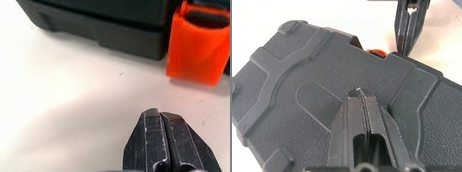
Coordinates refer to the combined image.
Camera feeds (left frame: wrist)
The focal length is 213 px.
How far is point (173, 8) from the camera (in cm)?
9.1
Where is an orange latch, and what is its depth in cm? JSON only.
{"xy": [203, 44], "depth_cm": 8.7}
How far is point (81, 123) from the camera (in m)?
0.112
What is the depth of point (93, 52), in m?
0.132
